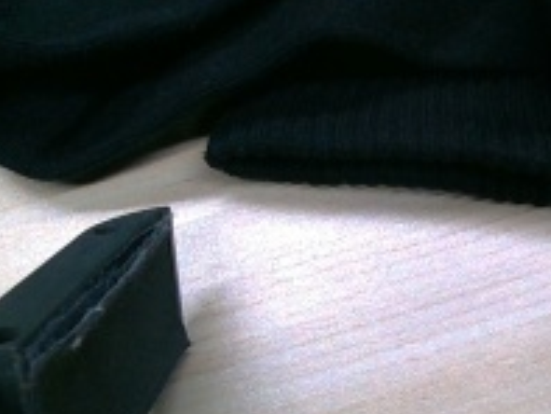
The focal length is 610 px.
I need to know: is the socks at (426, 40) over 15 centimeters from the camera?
No
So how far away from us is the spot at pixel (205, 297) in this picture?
Roughly 11.0 centimeters
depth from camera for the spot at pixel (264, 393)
Roughly 10.0 centimeters
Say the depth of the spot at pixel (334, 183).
Roughly 11.5 centimeters
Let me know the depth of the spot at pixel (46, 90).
Roughly 12.7 centimeters
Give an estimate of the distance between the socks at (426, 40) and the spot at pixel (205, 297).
Roughly 6.3 centimeters
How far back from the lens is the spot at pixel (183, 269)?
Roughly 11.2 centimeters
